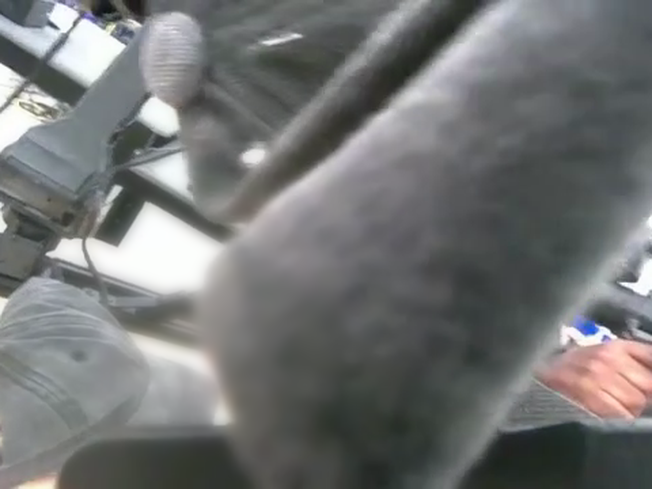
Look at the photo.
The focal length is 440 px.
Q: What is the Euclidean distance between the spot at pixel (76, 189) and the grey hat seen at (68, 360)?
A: 0.182 m
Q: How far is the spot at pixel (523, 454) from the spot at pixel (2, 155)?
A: 0.511 m
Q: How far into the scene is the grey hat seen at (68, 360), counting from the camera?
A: 0.339 m
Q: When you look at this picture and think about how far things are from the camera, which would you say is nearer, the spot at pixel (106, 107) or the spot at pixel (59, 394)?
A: The spot at pixel (59, 394)
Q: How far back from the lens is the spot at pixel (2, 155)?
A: 0.432 m
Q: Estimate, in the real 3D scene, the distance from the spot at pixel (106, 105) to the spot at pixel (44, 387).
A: 0.284 m
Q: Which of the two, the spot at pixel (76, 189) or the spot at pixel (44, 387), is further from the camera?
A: The spot at pixel (76, 189)
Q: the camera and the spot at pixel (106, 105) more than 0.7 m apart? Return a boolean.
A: False
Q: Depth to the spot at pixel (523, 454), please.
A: 0.045 m
